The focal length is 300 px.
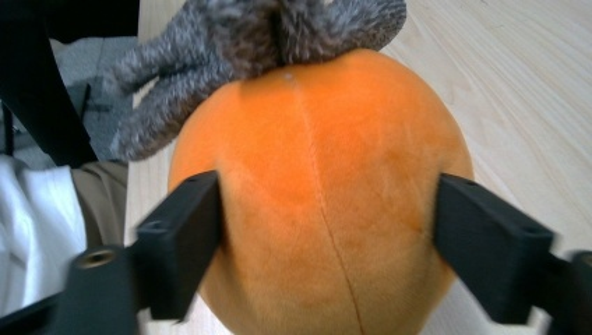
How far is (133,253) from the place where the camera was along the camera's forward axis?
6.2 centimetres

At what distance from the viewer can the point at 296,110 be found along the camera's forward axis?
0.081m

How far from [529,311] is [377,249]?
33 mm

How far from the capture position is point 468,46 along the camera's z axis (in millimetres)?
265

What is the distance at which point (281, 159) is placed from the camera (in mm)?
78

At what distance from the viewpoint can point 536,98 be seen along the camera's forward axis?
0.741 ft

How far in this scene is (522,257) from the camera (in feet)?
0.199

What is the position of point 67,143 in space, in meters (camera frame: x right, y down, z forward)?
(-0.315, -0.034, 0.415)

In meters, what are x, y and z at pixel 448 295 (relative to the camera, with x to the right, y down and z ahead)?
(0.077, 0.064, 0.151)

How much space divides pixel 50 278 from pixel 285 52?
0.242 meters

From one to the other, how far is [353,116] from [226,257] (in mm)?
51

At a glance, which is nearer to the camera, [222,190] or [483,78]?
[222,190]

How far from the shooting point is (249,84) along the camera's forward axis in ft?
0.305

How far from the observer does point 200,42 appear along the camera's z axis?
0.117 m

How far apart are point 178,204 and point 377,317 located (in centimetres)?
5.7

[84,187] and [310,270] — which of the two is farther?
[84,187]

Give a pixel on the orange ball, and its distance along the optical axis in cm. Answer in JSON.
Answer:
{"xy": [314, 189], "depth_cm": 7.4}

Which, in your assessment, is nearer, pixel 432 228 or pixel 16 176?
pixel 432 228
